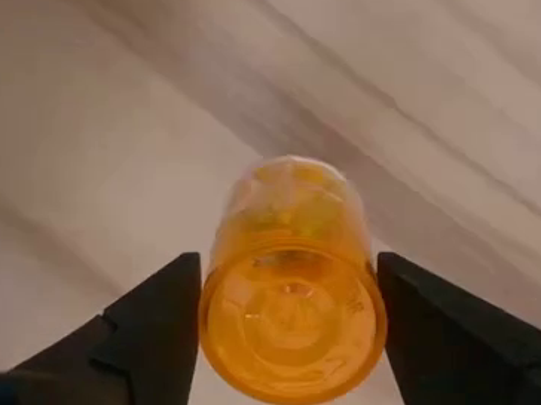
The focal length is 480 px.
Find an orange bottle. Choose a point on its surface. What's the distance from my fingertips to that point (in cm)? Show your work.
Where the fingertips would meet: at (293, 271), depth ≈ 10.9 cm
Orange bottle: at (292, 316), depth ≈ 9.5 cm
Ahead = object depth - fingertip depth = 9.5 - 10.9 = -1.4 cm
Right of the fingertips ≈ -0.2 cm
Down from the fingertips ≈ 0.7 cm
Distance = √(ahead² + right² + down²) = √((-1.4)² + (-0.2)² + 0.7²) = 1.6 cm
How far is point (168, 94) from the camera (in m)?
0.212
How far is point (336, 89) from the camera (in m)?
0.194
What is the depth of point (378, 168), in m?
0.200
